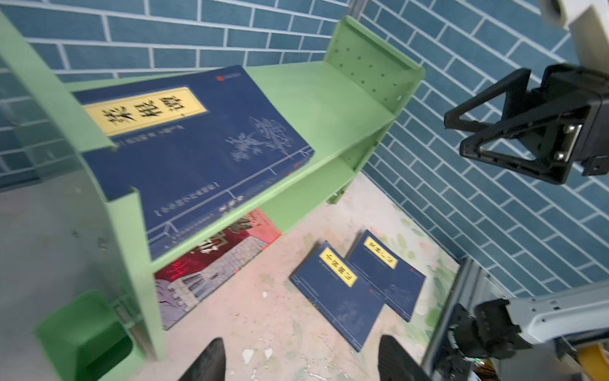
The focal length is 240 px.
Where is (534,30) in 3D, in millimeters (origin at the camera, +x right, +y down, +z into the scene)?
(485, -312, 536)

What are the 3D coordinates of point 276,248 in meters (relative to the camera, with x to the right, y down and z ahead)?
(-0.064, 0.123, 0.517)

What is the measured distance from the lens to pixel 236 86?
25.1 cm

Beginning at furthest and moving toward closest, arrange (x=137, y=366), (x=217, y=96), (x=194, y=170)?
(x=137, y=366) → (x=217, y=96) → (x=194, y=170)

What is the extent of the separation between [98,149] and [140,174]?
2.49 inches

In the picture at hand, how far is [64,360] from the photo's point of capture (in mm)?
239

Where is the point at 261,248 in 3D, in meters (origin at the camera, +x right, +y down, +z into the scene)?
(-0.065, 0.083, 0.350)

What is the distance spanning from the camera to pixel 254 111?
0.24 m

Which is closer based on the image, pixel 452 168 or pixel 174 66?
pixel 174 66

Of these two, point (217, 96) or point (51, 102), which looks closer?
point (51, 102)

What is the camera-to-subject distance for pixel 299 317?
43.7 centimetres

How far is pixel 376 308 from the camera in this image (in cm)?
49.5

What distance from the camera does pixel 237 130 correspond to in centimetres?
21.6

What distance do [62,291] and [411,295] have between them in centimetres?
66.4

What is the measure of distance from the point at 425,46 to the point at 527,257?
60.8 cm

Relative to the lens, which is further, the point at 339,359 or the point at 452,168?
the point at 452,168

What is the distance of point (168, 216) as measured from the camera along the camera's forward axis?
0.478 feet

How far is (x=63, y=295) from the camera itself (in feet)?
1.09

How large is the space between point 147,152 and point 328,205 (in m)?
0.54

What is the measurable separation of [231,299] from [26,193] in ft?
1.31

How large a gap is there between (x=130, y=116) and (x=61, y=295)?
0.34 metres

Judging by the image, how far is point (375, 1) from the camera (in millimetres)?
718

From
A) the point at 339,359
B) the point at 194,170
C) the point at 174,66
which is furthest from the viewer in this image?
the point at 174,66
